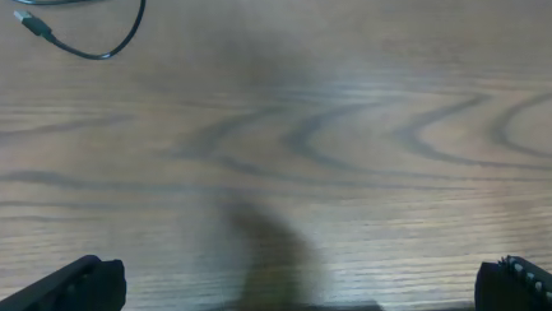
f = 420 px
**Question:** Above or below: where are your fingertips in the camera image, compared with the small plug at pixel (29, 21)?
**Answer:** The fingertips appear below the small plug at pixel (29, 21) in the camera image.

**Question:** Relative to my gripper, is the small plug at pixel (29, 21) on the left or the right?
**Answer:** My answer: left.

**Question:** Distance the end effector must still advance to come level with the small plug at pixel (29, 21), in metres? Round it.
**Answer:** Estimated 0.35 m.

